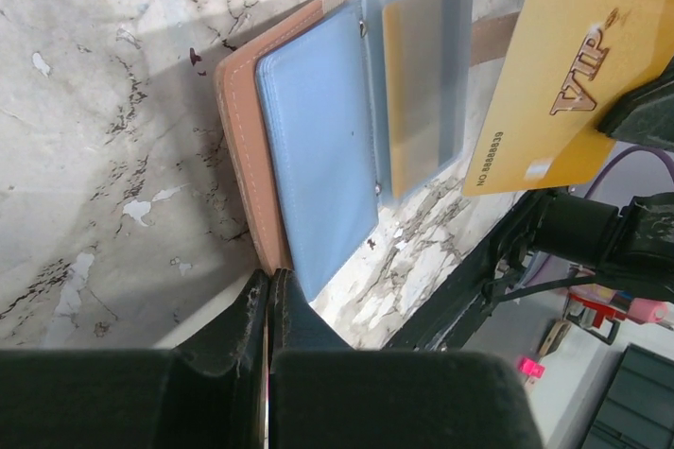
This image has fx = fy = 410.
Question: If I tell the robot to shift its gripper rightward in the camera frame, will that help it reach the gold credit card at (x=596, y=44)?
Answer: yes

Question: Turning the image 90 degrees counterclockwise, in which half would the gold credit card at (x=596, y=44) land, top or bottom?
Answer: top

